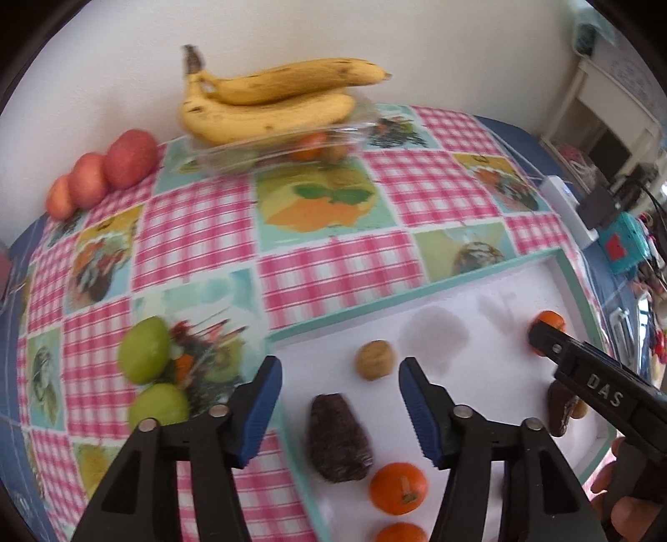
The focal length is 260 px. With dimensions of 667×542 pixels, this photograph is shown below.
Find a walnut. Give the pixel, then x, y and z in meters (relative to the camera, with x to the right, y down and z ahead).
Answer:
(374, 359), at (0.022, 0.039, 0.148)

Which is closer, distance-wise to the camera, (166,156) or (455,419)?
(455,419)

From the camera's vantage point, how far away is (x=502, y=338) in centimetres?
17.6

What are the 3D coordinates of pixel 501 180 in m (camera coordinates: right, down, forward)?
(0.211, -0.146, 0.257)

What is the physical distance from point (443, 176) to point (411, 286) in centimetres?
14.6

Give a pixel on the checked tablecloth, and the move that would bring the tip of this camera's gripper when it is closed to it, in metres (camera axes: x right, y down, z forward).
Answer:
[200, 233], offset (-0.119, -0.087, 0.064)

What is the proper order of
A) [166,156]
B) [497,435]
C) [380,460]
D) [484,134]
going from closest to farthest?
[497,435] < [380,460] < [166,156] < [484,134]

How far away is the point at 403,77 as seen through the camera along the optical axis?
0.906 ft

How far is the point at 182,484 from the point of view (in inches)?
4.77

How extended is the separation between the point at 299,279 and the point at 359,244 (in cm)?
5.4

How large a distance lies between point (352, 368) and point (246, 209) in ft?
0.52

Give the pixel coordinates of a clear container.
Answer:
(271,150)

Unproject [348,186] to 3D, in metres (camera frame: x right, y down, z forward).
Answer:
(0.010, -0.100, 0.224)

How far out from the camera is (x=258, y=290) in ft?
0.59

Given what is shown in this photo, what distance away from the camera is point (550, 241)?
8.72 inches

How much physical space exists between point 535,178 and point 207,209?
449 millimetres

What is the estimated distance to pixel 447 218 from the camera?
214 mm

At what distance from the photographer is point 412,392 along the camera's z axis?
96mm

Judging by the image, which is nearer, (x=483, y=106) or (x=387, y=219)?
(x=387, y=219)

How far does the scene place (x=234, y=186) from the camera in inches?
8.83
